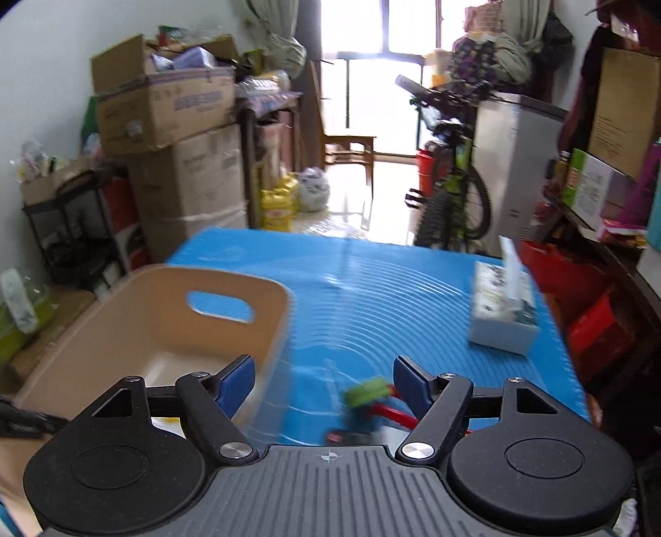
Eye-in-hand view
[request] farther from camera: point [511, 70] than point [283, 41]?
[reply] nope
[request] Is it point [352, 110] or point [405, 214] that's closer to the camera?
[reply] point [405, 214]
[request] Estimate how far from the lens point [161, 51] is.
[reply] approx. 0.72m
[request] What's the distance between point [161, 51] and point [283, 41]?
[reply] approx. 0.91m
